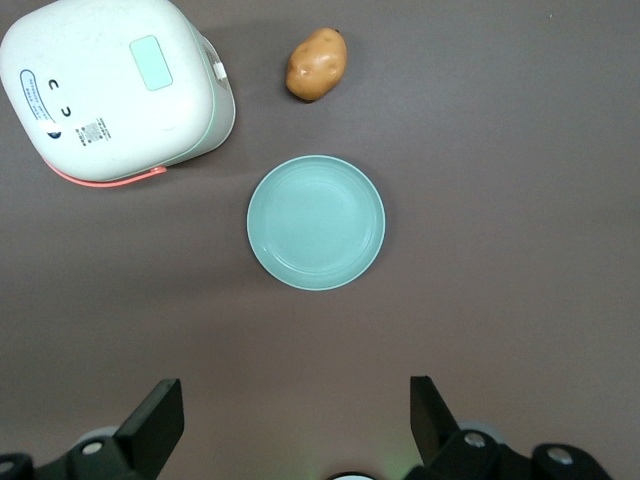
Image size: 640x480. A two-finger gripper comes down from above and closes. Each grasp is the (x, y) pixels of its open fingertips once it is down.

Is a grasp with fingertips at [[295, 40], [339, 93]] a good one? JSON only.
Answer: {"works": true}

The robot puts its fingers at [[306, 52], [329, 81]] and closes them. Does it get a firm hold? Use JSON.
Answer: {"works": false, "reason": "too_narrow"}

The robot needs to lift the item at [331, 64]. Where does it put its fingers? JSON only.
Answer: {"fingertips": [[296, 39], [338, 94]]}

